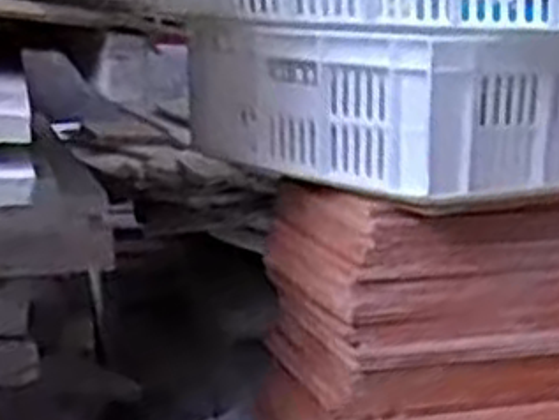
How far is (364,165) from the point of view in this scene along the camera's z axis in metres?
1.041

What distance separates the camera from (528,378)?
1167 millimetres

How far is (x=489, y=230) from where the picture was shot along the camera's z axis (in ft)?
3.569

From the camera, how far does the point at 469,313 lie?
1.121 metres

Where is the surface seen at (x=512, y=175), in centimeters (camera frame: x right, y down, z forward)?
(21.1, -3.1, 102.6)

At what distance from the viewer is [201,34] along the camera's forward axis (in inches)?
46.67

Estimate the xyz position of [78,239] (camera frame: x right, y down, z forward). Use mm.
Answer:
(-183, 27, 1082)

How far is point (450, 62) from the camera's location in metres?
0.951

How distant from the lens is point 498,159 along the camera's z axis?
1011 millimetres

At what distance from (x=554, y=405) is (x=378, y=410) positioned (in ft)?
0.662

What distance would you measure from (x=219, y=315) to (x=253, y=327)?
25.4 cm

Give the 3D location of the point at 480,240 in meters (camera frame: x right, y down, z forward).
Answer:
(0.194, 0.030, 1.093)

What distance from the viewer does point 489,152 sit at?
1003mm

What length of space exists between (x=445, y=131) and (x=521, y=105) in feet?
0.290

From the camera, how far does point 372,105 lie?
1.004m
